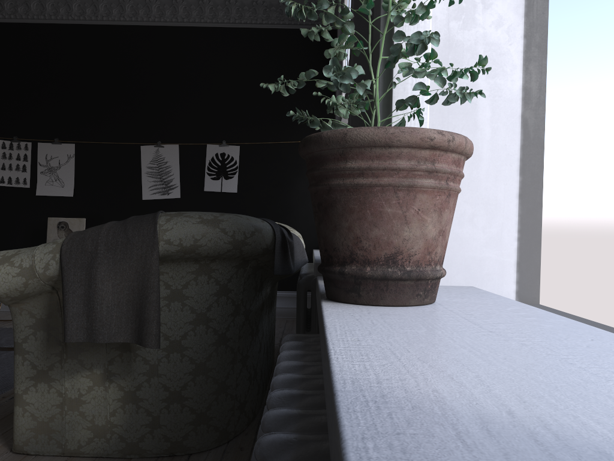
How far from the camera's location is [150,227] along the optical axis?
7.26 ft

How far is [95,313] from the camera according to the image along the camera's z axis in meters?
2.16

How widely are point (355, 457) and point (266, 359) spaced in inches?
125

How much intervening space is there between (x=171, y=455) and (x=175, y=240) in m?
1.02

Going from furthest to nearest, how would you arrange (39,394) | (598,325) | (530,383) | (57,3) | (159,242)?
1. (57,3)
2. (39,394)
3. (159,242)
4. (598,325)
5. (530,383)

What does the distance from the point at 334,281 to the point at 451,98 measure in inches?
17.5

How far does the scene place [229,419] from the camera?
2.64 m

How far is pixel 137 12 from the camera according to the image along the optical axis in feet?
21.0

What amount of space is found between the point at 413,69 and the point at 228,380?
1.90 meters

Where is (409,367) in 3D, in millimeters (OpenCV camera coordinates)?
(111, 136, 577)

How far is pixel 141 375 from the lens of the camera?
242 centimetres

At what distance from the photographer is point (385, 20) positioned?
1.49 meters

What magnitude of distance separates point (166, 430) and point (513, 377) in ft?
7.26

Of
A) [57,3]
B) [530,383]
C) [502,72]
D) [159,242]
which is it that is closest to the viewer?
[530,383]

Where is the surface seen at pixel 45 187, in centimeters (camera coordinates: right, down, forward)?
(-319, -65, 650)

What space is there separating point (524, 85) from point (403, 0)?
1.66ft

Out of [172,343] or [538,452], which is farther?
[172,343]

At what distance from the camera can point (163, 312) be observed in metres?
2.42

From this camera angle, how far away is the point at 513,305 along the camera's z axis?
111 centimetres

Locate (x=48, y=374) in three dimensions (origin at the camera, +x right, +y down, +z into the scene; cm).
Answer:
(-117, 60, 242)

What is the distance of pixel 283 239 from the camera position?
8.69 ft

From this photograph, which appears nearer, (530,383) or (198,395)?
(530,383)

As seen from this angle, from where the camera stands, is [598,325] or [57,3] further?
[57,3]
